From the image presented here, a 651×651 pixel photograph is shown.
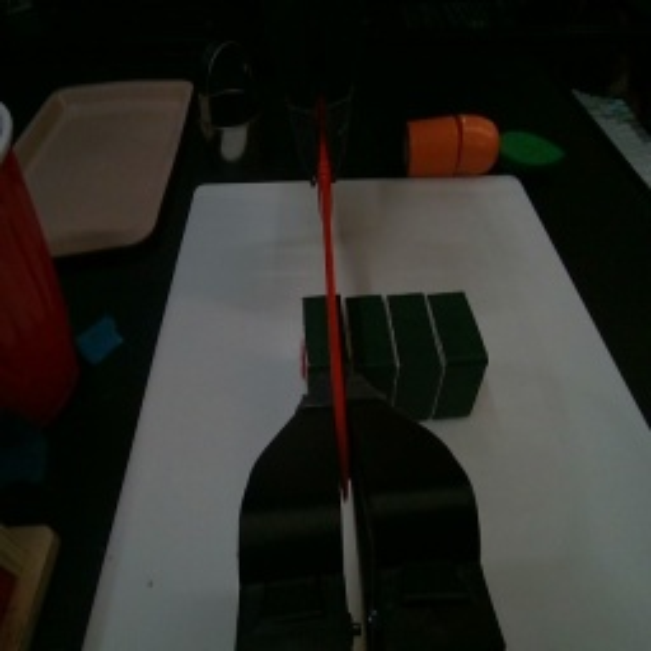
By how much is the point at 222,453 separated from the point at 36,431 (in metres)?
0.10

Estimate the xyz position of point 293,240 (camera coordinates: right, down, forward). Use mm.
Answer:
(-25, -47, 289)

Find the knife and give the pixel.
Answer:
(326, 255)

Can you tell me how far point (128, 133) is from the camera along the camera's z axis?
1.243 ft

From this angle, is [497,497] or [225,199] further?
[225,199]

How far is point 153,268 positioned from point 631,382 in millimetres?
304

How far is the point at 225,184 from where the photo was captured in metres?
0.33

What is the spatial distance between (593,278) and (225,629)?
27.5 cm

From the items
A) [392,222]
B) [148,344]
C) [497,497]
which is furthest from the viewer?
[392,222]

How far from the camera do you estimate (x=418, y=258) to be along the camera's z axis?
0.915 feet

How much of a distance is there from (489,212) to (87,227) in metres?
0.31

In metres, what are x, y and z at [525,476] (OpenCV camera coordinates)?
(0.095, 0.055, 0.188)

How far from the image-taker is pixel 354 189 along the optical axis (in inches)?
12.87

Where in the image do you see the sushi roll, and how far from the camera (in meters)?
[400, 352], 0.179 meters

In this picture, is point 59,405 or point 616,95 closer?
point 59,405

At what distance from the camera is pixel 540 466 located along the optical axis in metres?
0.19

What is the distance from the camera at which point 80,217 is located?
30.3cm

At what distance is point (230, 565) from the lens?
0.17m

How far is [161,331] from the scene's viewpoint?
9.48 inches
